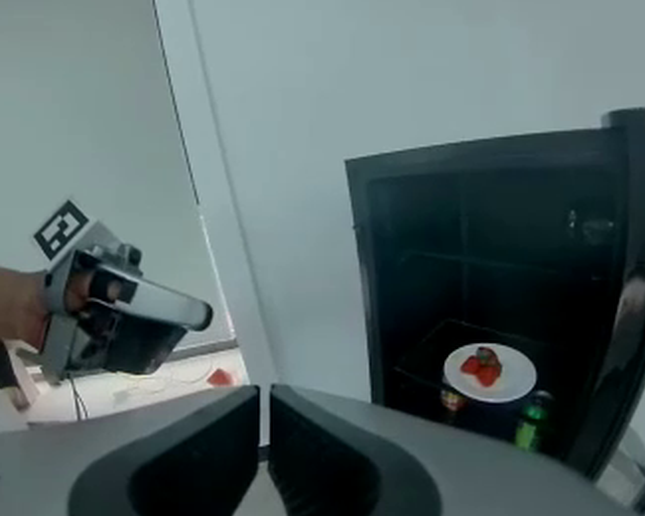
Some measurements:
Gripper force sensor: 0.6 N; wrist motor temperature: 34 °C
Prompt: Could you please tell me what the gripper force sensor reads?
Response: The gripper force sensor reads 0.6 N.

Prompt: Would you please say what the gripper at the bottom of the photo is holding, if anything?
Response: The gripper doesn't appear to be holding anything.

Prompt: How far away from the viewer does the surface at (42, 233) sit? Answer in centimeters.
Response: 20.6 cm.

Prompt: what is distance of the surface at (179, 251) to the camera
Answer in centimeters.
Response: 98.7 cm.

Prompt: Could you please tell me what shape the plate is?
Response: The plate is round.

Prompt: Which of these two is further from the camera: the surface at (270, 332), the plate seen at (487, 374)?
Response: The surface at (270, 332).

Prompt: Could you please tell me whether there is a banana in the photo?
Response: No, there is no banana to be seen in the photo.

